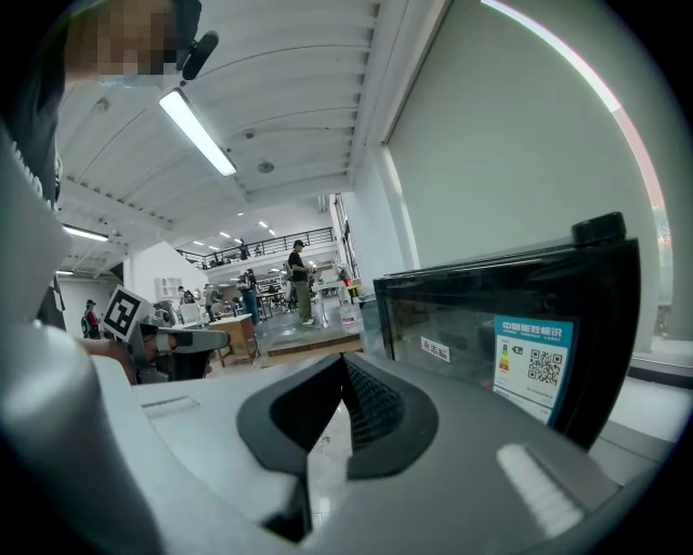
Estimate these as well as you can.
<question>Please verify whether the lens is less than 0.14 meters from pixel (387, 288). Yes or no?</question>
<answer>No</answer>
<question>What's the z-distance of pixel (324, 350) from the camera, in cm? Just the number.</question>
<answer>217.9</answer>
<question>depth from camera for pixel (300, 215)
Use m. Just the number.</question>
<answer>4.875</answer>
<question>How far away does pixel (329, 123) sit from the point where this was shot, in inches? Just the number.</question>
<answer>60.4</answer>
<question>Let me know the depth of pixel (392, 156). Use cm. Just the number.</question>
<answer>162.1</answer>
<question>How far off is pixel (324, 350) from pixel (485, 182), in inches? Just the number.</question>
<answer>96.8</answer>
